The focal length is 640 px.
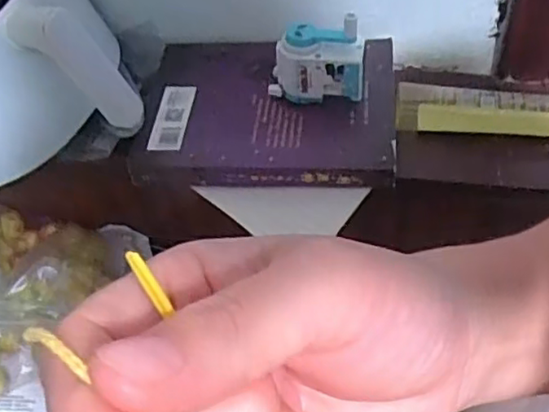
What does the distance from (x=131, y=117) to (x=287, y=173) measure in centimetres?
15.3

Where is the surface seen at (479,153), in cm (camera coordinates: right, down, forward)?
(19.0, -4.9, 58.6)

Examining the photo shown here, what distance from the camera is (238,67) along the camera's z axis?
645 millimetres

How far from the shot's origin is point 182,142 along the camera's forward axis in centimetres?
59.0

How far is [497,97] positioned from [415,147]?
0.299 ft

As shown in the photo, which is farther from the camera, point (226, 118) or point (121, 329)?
point (226, 118)

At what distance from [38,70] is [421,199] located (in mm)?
348

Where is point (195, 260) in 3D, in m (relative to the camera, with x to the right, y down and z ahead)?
(-0.020, 0.014, 0.165)

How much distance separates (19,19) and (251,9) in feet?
0.850

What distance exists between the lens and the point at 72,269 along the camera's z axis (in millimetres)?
639

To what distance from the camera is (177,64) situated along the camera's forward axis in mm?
644

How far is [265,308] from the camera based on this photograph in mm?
134

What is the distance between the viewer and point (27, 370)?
651 millimetres

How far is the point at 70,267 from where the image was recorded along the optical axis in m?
0.637

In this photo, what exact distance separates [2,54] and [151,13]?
24.6 cm

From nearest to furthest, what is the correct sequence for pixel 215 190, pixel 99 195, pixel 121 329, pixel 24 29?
pixel 121 329
pixel 24 29
pixel 215 190
pixel 99 195

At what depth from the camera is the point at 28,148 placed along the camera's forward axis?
595mm

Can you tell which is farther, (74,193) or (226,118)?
(74,193)

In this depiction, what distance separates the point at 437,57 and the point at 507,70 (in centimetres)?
7.2

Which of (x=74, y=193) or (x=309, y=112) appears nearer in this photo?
(x=309, y=112)

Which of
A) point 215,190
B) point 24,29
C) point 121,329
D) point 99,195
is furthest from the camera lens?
point 99,195

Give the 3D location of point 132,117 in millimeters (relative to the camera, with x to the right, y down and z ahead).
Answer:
(-129, -81, 590)

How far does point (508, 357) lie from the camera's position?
216 mm
